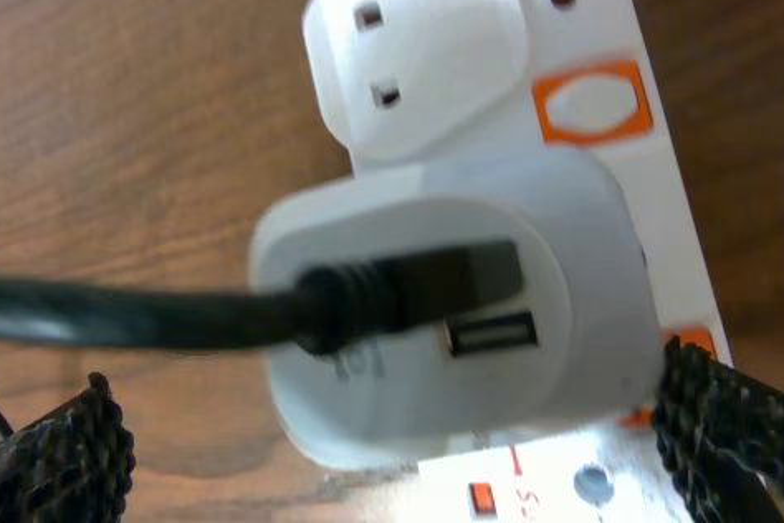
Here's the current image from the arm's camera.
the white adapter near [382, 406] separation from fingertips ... 0.012 meters
